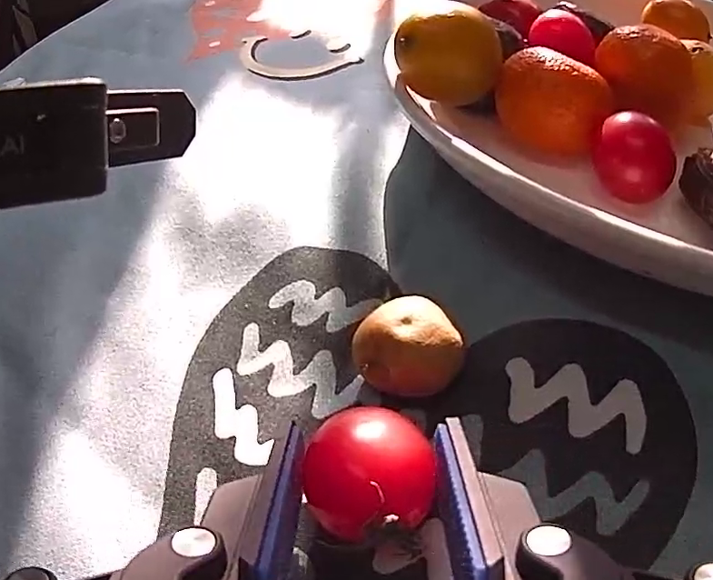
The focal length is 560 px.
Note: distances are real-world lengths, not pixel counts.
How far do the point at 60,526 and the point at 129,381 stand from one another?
0.052 metres

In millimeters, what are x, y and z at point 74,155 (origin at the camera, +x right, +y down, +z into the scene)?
(-46, -22, 82)

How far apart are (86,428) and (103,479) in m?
0.020

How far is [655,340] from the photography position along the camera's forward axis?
146 millimetres

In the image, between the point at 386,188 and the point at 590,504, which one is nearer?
the point at 590,504

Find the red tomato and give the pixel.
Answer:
(369, 474)

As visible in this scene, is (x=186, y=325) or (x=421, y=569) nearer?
(x=421, y=569)

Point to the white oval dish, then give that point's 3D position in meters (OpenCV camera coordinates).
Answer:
[668,246], at (0.076, -0.011, 0.121)

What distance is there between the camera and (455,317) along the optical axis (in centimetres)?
16.2

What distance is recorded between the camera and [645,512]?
11.5cm

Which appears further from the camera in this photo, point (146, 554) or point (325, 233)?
point (325, 233)

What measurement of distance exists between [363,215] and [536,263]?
63 millimetres

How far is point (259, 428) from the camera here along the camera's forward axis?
0.488ft

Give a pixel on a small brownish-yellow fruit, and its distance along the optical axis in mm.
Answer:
(408, 345), 135 mm

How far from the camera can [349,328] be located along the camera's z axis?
16.7 centimetres

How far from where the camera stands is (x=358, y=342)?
0.144 meters

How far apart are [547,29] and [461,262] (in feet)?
0.375

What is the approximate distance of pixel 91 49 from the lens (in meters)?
0.353

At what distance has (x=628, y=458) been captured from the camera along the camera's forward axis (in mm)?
124

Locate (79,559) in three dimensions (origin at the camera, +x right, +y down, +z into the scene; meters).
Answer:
(-0.075, 0.072, 0.124)
